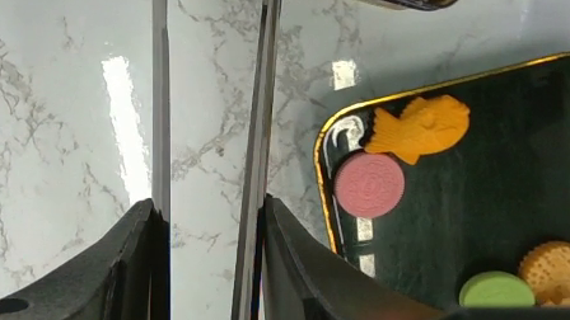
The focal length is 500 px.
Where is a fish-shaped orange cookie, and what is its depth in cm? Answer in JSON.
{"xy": [433, 125], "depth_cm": 29.6}
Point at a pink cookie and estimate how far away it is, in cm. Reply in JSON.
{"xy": [368, 186], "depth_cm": 31.6}
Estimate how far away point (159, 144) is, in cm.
31.6
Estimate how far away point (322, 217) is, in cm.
33.5
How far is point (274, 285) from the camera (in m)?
0.120
